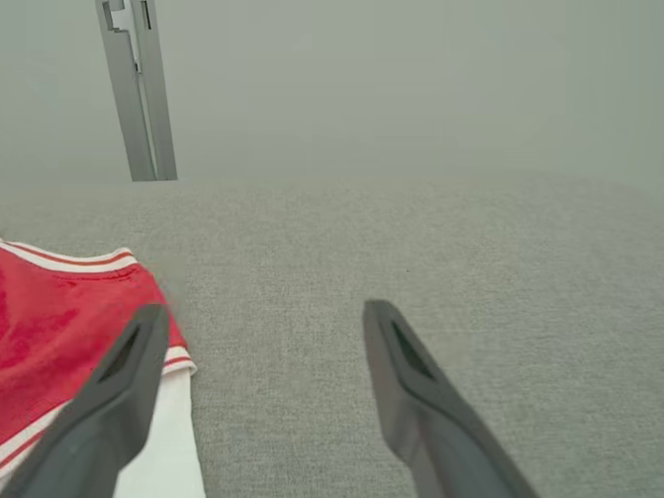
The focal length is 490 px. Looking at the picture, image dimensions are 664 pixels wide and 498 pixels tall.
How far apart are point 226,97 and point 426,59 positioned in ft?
0.949

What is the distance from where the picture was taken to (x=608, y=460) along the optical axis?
226 mm

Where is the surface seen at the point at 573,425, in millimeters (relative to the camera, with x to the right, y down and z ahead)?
(109, 81, 240)

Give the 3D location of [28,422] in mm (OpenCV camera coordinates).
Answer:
(-138, 79, 199)

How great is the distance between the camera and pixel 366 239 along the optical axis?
36.6 cm

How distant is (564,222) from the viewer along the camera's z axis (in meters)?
0.417

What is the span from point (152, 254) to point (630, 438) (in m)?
0.286

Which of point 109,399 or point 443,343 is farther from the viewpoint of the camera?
point 443,343

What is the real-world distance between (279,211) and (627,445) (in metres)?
0.268

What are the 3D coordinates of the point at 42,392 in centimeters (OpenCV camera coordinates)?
(-13.6, 6.8, 20.8)

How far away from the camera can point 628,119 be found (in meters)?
0.824

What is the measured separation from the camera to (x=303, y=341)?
268 millimetres

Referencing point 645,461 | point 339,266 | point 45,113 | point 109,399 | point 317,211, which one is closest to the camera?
point 109,399

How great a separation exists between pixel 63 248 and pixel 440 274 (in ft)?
0.864

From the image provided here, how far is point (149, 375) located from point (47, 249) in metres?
0.295

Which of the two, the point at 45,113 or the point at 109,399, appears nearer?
the point at 109,399

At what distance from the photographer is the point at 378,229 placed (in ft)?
1.251

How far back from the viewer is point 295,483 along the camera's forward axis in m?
0.200

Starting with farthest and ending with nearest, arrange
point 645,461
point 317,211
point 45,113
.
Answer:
point 45,113
point 317,211
point 645,461

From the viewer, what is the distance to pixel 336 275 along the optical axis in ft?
1.061

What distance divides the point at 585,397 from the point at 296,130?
594 millimetres

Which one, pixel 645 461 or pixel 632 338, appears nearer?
pixel 645 461

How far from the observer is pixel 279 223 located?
38.3cm
